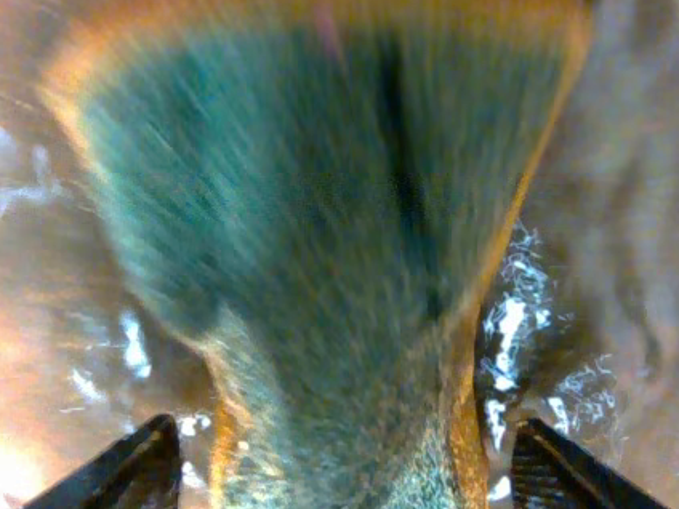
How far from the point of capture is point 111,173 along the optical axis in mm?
73

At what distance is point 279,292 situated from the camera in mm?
74

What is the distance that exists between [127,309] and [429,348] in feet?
0.167

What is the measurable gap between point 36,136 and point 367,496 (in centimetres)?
7.6

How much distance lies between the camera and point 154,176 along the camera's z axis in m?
0.071

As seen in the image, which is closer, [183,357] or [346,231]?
[346,231]

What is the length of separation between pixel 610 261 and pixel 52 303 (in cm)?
9.0

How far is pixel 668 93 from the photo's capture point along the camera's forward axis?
0.212 ft

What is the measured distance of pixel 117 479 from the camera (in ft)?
0.232

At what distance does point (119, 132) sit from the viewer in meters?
0.070

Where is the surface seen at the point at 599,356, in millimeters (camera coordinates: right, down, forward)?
(44, 17, 87)

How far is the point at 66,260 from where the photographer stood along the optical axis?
0.274 ft

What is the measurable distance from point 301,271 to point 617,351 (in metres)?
0.055

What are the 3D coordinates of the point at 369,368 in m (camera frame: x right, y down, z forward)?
(0.005, 0.017, 0.079)

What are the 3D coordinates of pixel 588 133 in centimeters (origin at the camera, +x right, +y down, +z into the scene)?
(3.3, -1.6, 6.8)

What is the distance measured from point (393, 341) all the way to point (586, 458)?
1.28 inches

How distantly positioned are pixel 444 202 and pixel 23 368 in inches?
3.20

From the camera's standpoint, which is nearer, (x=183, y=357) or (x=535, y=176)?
(x=535, y=176)

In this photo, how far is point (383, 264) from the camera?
2.89 inches

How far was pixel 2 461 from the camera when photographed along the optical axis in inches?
4.36
